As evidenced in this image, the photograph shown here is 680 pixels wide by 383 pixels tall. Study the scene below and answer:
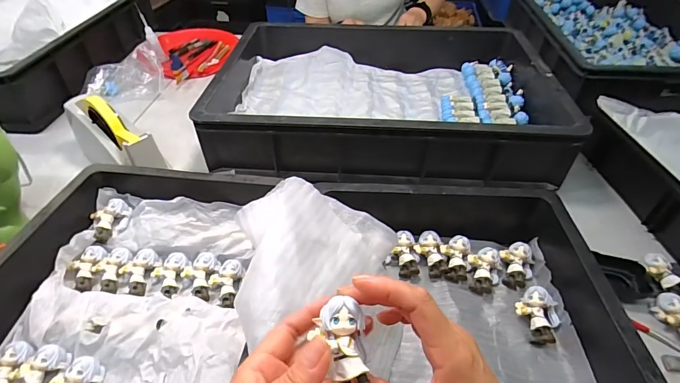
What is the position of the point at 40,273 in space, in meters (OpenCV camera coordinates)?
(-0.359, 0.098, 0.447)

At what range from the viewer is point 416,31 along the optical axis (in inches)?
31.61

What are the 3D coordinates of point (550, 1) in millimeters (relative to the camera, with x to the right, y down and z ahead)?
(539, -485, 955)

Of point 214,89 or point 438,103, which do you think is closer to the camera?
point 214,89

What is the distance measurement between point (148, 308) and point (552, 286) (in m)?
0.454

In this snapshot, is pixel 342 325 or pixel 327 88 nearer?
pixel 342 325

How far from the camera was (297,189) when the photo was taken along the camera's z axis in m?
0.368

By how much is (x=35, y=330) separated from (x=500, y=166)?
611mm

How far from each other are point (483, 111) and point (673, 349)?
421 mm

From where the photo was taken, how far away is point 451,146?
1.777 ft

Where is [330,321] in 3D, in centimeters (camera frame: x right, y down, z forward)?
(-0.6, 8.2, 23.5)

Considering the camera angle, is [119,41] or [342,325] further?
[119,41]

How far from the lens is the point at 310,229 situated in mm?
361

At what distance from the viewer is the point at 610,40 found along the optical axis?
0.815 m

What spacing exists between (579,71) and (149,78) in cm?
84.8

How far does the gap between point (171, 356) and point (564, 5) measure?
1129mm

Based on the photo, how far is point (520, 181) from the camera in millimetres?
583

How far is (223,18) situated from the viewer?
2.138 metres

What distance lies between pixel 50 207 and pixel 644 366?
62.2 cm

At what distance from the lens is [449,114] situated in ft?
2.173

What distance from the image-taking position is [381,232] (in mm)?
427

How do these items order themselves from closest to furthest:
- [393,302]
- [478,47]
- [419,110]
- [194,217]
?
[393,302]
[194,217]
[419,110]
[478,47]

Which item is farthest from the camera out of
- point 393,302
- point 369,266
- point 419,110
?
point 419,110
